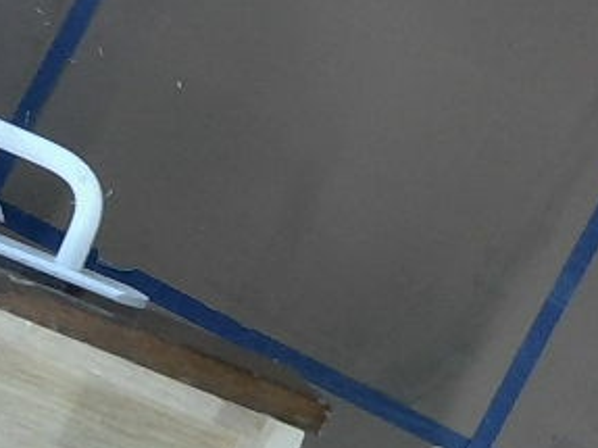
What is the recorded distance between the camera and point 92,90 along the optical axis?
1.343ft

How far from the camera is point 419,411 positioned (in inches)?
16.98

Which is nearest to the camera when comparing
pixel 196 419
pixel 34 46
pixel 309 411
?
pixel 309 411

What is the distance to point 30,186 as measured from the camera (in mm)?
410

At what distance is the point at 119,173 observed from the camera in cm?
41.3

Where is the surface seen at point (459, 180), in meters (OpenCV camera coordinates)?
(0.070, -0.019, 0.426)

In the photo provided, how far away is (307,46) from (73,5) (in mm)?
100

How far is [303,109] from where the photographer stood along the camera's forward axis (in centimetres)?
41.8

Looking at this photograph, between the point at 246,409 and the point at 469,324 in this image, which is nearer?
the point at 246,409

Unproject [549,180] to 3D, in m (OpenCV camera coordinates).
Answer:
(0.109, -0.019, 0.429)

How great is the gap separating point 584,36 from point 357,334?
0.163m

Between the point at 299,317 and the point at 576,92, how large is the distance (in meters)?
0.156

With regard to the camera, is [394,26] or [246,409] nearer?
[246,409]

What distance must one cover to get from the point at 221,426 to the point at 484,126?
204 millimetres

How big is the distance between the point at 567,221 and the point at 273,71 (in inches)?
5.70

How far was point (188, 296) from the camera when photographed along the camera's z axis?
41.9 centimetres

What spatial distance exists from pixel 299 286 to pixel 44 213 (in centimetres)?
11.4

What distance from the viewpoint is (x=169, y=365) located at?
0.238 metres

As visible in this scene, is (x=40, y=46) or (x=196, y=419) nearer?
(x=196, y=419)

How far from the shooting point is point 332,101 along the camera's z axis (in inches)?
16.47

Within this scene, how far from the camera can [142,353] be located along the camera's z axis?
0.237m

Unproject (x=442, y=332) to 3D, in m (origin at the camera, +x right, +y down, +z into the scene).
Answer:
(0.063, 0.048, 0.430)

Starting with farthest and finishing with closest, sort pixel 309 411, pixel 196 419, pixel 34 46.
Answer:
1. pixel 34 46
2. pixel 196 419
3. pixel 309 411
